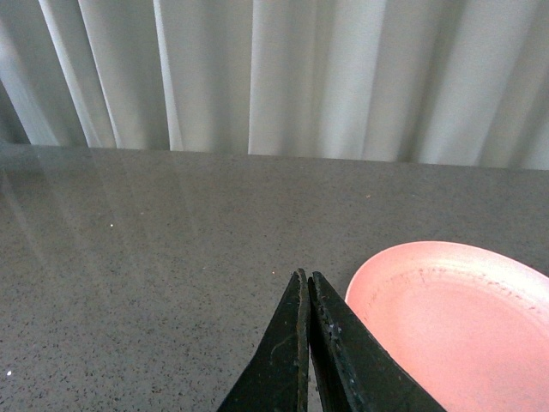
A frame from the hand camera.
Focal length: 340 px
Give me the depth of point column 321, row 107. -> approximately 23.1 inches
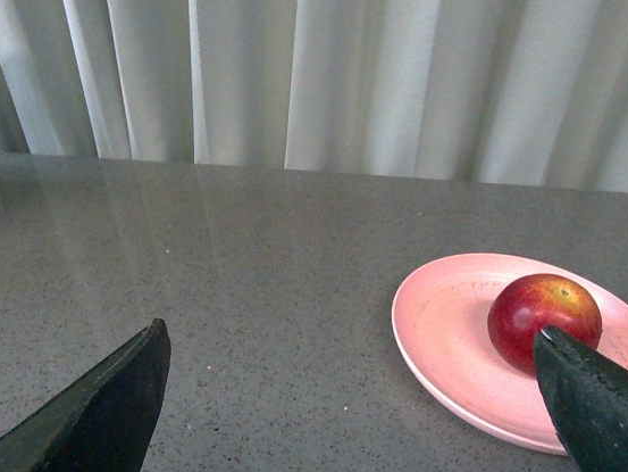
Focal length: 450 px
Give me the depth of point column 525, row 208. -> approximately 24.9 inches
